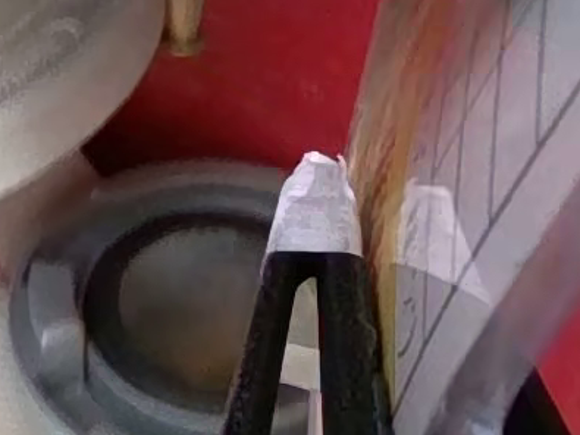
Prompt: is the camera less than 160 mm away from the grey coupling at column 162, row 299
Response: no

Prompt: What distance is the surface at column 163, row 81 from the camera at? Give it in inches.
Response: About 10.8 in.

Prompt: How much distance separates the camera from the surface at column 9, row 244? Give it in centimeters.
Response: 24.6 cm or so.

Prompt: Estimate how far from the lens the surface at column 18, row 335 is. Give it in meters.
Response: Depth: 0.227 m.

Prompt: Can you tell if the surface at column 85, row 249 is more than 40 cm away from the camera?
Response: no

